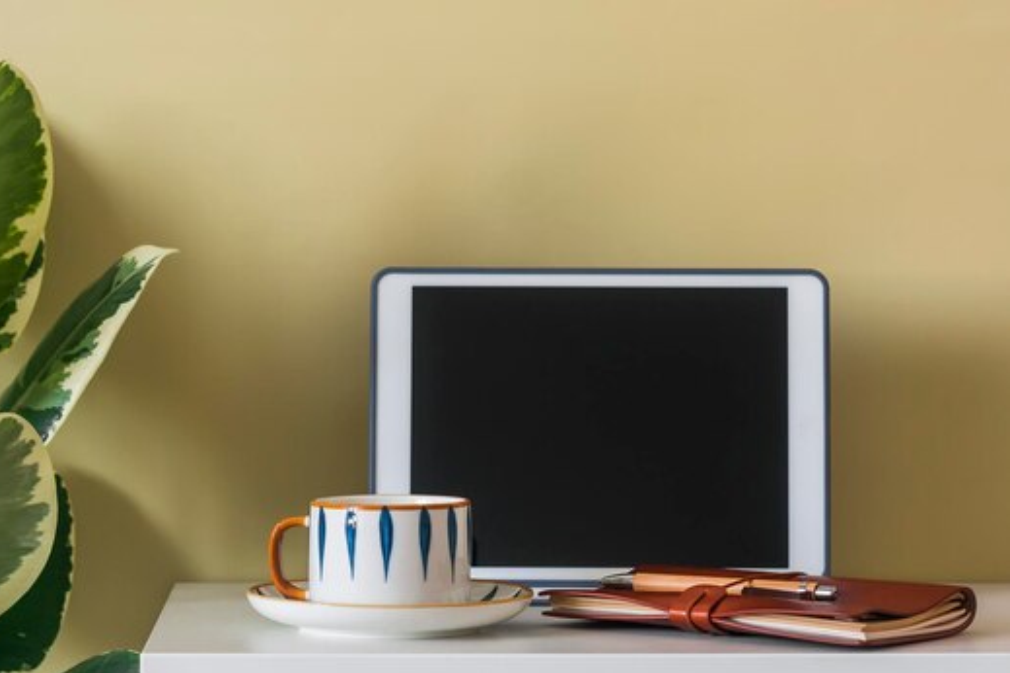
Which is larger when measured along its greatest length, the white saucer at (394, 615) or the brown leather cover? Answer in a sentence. The brown leather cover is larger.
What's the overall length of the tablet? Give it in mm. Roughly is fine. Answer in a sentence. I'd say 266 millimeters.
